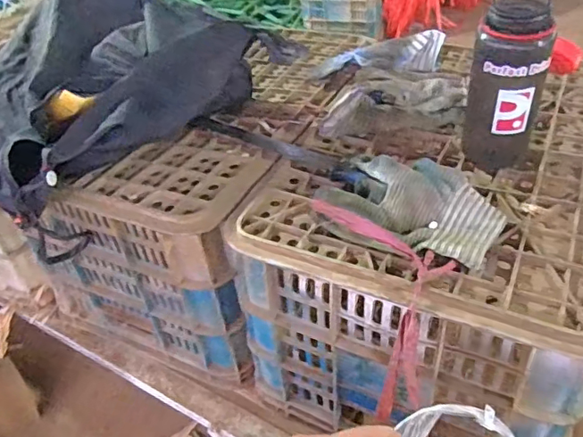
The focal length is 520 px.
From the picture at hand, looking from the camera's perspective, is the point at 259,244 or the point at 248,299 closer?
the point at 259,244

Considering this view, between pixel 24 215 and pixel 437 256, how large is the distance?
0.419 m

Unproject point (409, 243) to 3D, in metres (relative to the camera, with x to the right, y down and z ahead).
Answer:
(0.101, 0.021, 0.441)

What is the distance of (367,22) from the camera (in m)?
2.019

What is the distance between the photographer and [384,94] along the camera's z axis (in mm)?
617

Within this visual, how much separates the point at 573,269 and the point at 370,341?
18.1 centimetres

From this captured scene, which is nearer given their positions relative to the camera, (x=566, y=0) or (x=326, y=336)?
(x=326, y=336)

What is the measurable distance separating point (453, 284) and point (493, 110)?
177mm

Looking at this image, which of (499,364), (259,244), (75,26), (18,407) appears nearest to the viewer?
(499,364)

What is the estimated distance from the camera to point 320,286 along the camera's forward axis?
18.48 inches

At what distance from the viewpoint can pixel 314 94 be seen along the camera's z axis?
27.27 inches

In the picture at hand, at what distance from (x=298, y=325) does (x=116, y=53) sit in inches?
14.86

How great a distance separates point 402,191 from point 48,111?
361 mm

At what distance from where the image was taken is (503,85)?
0.470m

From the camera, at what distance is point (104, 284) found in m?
0.678

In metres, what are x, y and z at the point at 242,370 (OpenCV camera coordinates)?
(-0.063, 0.195, 0.660)

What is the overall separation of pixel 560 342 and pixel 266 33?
1.397 ft

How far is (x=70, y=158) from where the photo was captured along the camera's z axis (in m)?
0.503

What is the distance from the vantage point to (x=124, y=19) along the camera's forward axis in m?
0.646

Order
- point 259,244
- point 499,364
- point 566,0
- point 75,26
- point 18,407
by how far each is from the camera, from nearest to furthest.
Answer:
point 499,364 < point 259,244 < point 75,26 < point 18,407 < point 566,0

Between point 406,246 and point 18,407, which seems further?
point 18,407

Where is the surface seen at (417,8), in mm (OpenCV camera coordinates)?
(493, -823, 2023)

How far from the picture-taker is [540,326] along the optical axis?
1.239 feet
